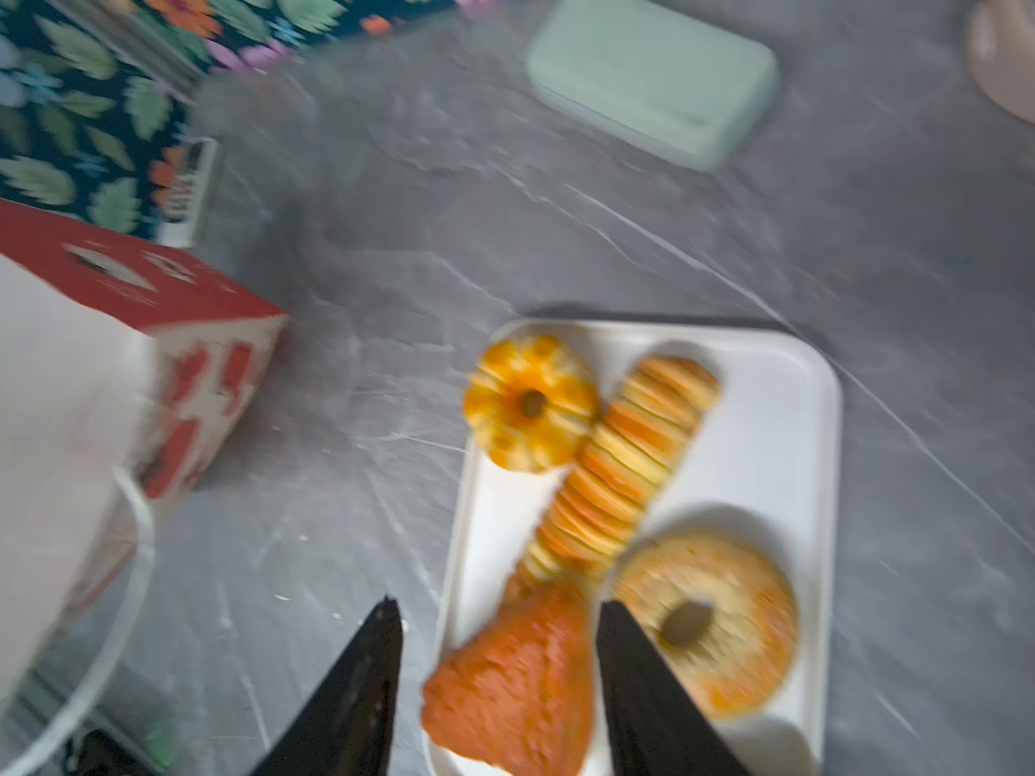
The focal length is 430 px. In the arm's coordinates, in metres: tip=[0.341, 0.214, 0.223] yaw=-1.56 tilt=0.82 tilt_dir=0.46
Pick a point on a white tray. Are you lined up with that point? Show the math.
White tray: pixel (772, 438)
Spot straight below the gripper: (624, 539)
Offset right in the picture ≈ 0.086 m
Offset up in the picture ≈ 0.054 m
Picture right, in the arm's axes = (cos(yaw), sin(yaw)) = (cos(-1.56), sin(-1.56)) = (0.011, -1.000)
Picture up, in the arm's axes = (-sin(yaw), cos(yaw)) = (1.000, 0.011)
Move = offset right × picture right + offset up × picture up = 0.086 × (0.011, -1.000) + 0.054 × (1.000, 0.011) = (0.055, -0.085) m
Goal = tip + move = (0.341, 0.214) + (0.055, -0.085) = (0.396, 0.129) m
Length of the move = √(0.055² + (-0.085)²) = 0.101 m
Lined up (within 0.02 m)? 0.101 ≥ 0.02, so no
